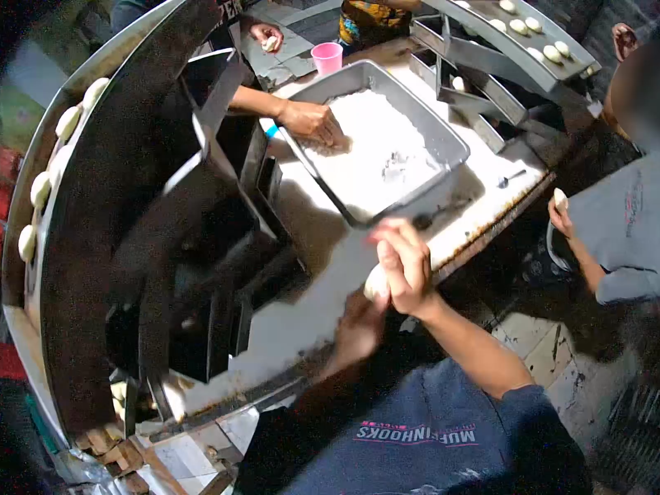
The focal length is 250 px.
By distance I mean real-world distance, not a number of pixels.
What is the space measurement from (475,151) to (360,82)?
0.377 metres

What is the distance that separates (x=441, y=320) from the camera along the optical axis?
1.004 feet

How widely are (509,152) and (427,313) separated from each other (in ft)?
1.869

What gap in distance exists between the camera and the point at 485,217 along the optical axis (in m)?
0.537

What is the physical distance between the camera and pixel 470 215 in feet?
1.797

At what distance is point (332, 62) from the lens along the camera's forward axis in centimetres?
54.9

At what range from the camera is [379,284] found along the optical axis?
0.295m

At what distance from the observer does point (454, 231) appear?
544 mm

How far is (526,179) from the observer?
1.748 feet

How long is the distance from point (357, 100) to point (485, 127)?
0.368 meters

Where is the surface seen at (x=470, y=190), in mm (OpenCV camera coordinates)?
(351, -145, 555)

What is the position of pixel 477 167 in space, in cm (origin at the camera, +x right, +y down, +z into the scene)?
(38.9, -21.6, 56.8)

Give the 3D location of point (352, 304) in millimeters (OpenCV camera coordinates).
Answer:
(28, 72, 313)

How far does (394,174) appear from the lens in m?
0.581

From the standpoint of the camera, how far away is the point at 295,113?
0.477 metres

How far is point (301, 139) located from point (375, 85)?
10.34 inches
